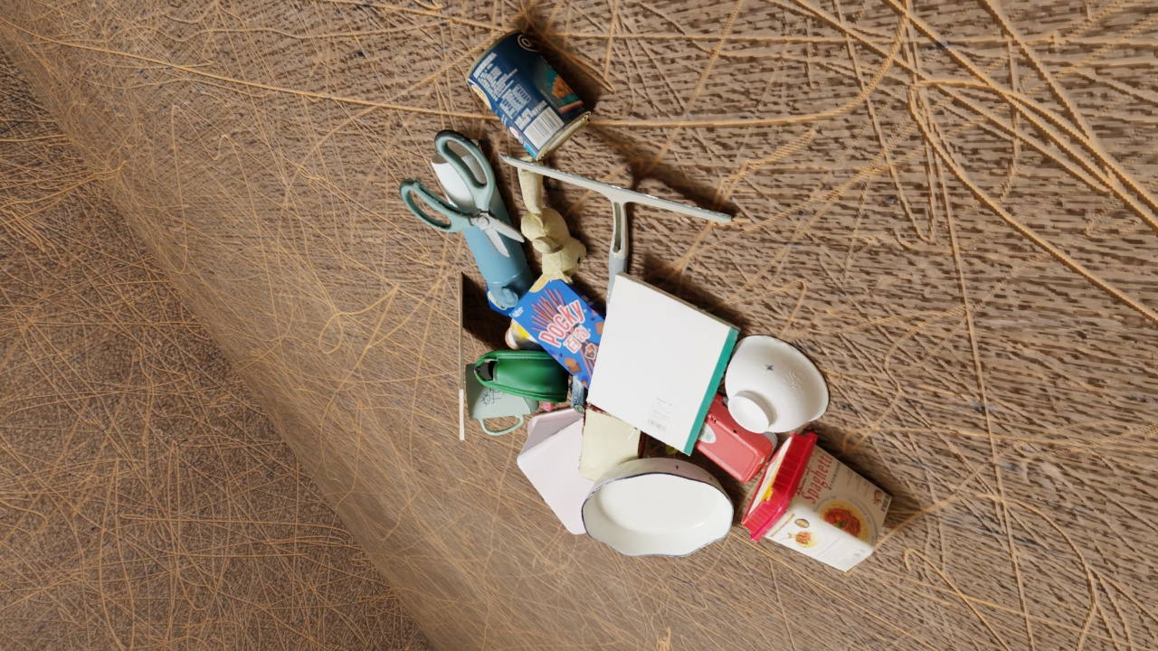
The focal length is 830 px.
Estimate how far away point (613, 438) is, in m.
1.093
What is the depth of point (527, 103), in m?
0.800
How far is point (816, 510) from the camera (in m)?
0.857
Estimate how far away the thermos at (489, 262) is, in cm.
105.6
